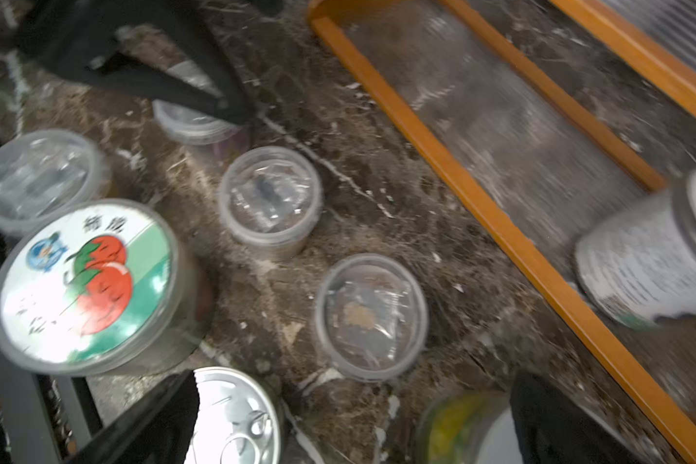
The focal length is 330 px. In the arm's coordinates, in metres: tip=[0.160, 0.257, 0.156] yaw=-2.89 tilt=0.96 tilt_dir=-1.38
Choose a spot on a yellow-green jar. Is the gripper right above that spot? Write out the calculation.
Yellow-green jar: pixel (457, 435)
Going straight down, the gripper lands at: (329, 387)
Gap right in the picture ≈ 0.063 m
Gap up in the picture ≈ -0.019 m
Picture right, in the arm's axes = (cos(yaw), sin(yaw)) = (cos(-2.89), sin(-2.89)) = (-0.969, -0.249)
Picture up, in the arm's axes = (-sin(yaw), cos(yaw)) = (0.249, -0.969)
Move = gap right × picture right + gap up × picture up = 0.063 × (-0.969, -0.249) + (-0.019) × (0.249, -0.969) = (-0.066, 0.003) m
New position = tip + move = (0.160, 0.257) + (-0.066, 0.003) = (0.094, 0.260) m
Distance to move = √((-0.066)² + 0.003²) = 0.066 m
Lined up (within 0.02 m)? 0.066 ≥ 0.02, so no
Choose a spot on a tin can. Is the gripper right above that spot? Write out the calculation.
Tin can: pixel (235, 425)
Going straight down, the gripper lands at: (329, 387)
Gap right in the picture ≈ -0.051 m
Gap up in the picture ≈ -0.017 m
Picture right, in the arm's axes = (cos(yaw), sin(yaw)) = (cos(-2.89), sin(-2.89)) = (-0.969, -0.249)
Picture up, in the arm's axes = (-sin(yaw), cos(yaw)) = (0.249, -0.969)
Move = gap right × picture right + gap up × picture up = -0.051 × (-0.969, -0.249) + (-0.017) × (0.249, -0.969) = (0.045, 0.029) m
New position = tip + move = (0.160, 0.257) + (0.045, 0.029) = (0.205, 0.286) m
Distance to move = √(0.045² + 0.029²) = 0.054 m
Lined up (within 0.02 m)? 0.054 ≥ 0.02, so no
